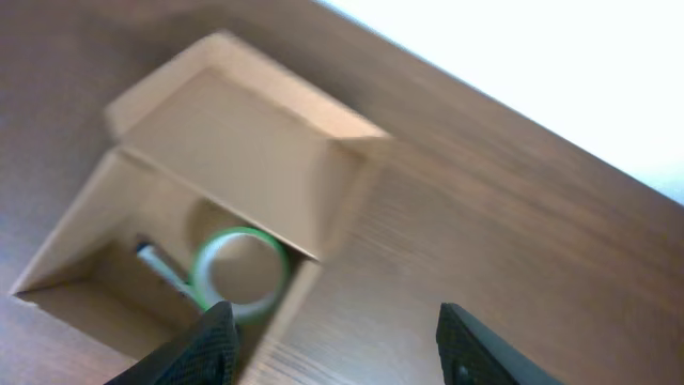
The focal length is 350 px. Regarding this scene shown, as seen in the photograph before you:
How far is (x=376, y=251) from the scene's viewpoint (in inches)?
16.14

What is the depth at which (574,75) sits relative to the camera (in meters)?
0.359

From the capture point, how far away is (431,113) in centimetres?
44.6

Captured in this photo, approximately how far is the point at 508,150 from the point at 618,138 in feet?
0.398

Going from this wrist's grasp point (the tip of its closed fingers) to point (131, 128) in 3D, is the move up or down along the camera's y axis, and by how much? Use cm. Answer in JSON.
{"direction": "up", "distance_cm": 8.8}

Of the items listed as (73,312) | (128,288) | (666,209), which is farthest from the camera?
(666,209)

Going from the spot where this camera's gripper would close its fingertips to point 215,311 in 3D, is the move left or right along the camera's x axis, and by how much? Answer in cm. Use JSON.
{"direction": "left", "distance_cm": 3.0}

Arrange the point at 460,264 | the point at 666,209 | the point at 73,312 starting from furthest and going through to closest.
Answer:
1. the point at 666,209
2. the point at 460,264
3. the point at 73,312

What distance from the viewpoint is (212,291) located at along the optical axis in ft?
1.187

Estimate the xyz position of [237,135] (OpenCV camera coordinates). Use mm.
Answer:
(-98, -54, 337)

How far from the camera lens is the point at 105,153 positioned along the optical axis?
0.374 m

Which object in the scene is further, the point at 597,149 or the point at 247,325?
the point at 597,149

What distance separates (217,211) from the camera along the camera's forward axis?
384 mm

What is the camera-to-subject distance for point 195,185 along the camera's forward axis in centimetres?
29.4

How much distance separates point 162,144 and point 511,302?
0.429 meters

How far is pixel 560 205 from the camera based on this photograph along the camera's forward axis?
18.09 inches

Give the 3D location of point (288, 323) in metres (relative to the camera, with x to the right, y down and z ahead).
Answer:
(-0.056, 0.146, 0.383)

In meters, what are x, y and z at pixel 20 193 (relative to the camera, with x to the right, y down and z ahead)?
(-0.329, 0.002, 0.356)

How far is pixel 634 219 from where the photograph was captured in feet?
1.562

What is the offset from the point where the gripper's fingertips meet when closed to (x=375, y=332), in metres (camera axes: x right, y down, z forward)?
(0.042, 0.127, 0.303)

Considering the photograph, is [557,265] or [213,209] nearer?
[213,209]

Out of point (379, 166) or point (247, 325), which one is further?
point (379, 166)

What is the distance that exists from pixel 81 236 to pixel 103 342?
93 mm

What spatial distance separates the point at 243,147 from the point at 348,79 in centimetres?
17.5

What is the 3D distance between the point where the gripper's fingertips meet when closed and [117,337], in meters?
0.278

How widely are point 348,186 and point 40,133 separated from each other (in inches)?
13.14

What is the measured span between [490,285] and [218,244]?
1.065 ft
